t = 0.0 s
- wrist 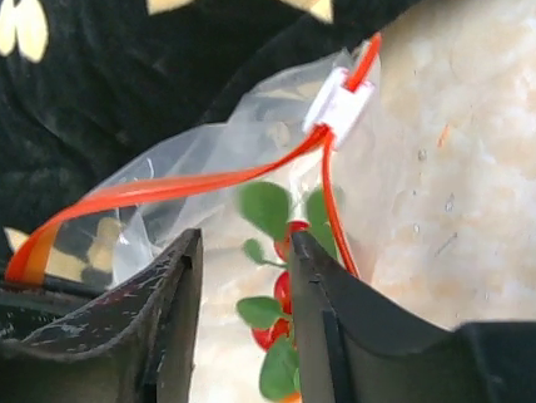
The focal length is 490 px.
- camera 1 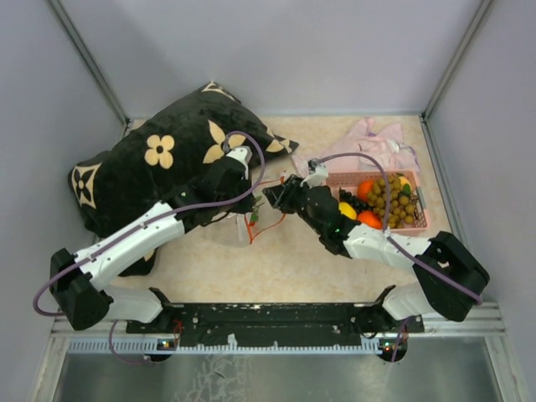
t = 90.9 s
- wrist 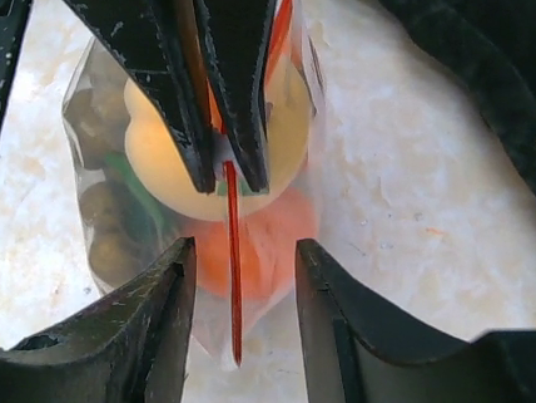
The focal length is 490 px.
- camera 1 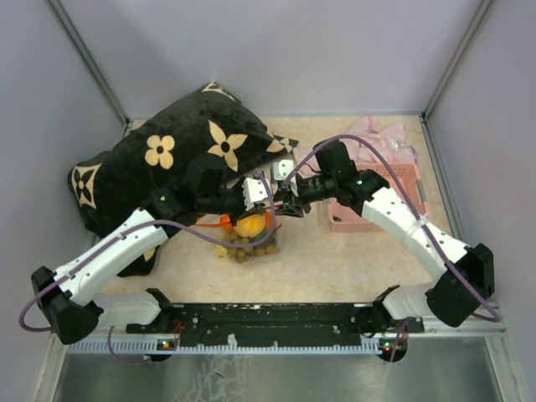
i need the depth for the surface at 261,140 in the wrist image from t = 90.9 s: That's 4.9 in.
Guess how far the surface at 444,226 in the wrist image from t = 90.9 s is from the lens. Roughly 16.1 in from the viewpoint.
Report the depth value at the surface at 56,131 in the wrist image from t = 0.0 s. I'd say 15.3 in.
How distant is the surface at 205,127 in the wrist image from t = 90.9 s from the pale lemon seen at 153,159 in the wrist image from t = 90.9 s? My estimate is 2.6 in.
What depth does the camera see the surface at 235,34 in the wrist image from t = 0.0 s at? 13.0 in, roughly.
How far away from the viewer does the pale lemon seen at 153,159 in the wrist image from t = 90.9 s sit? Looks like 7.2 in.
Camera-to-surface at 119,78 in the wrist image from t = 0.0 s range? Approximately 14.1 in.
